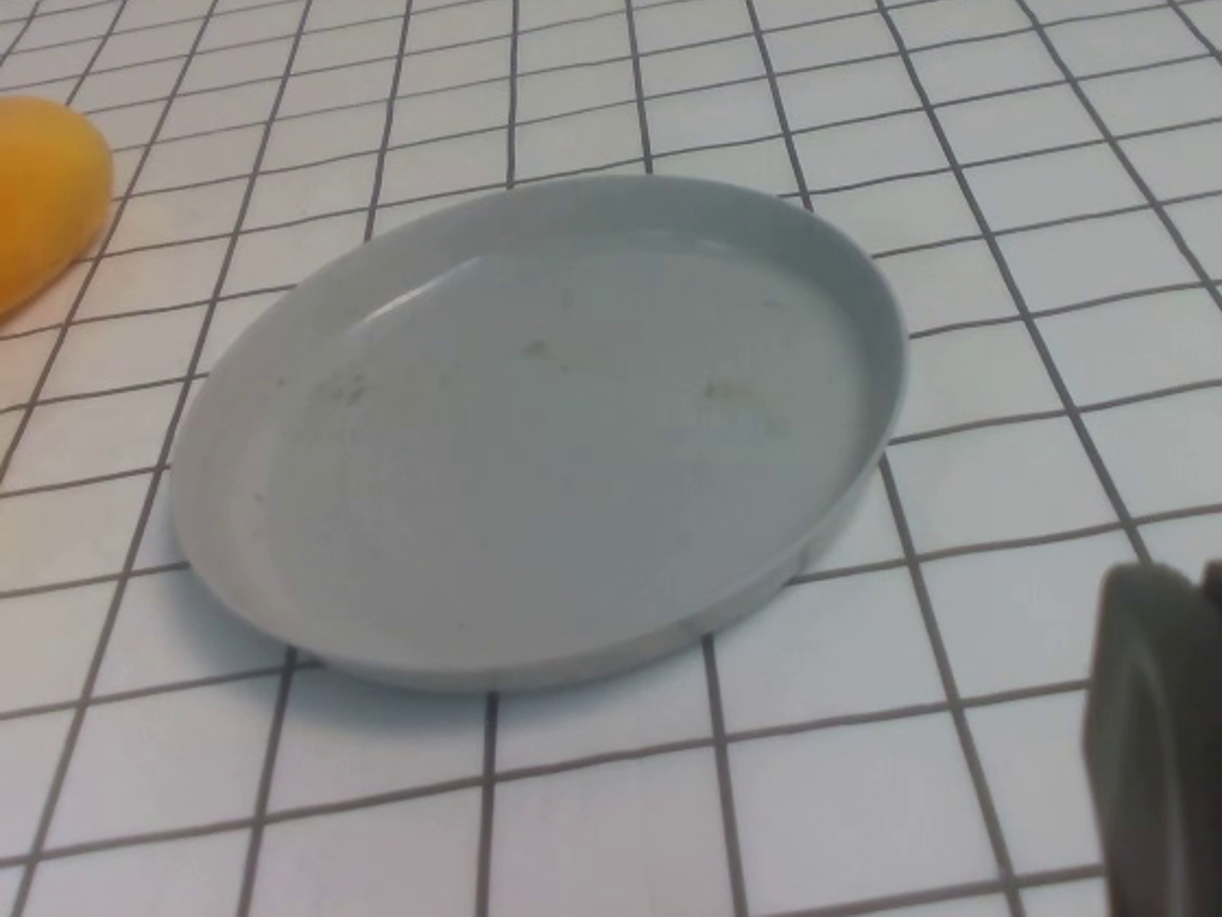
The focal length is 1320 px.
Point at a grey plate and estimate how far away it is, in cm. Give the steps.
Pixel: (548, 418)
Opposite edges: (184, 557), (900, 318)
Size in pixels = √((900 − 184)² + (557 − 318)²) = 755 px
Actual size ≈ 19.4 cm
Distance = focal length × actual size ÷ size in pixels = 1320 × 19.4 ÷ 755 = 33.9 cm
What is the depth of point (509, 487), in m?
0.354
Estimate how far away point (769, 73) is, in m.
0.518
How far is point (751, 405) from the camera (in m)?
0.361
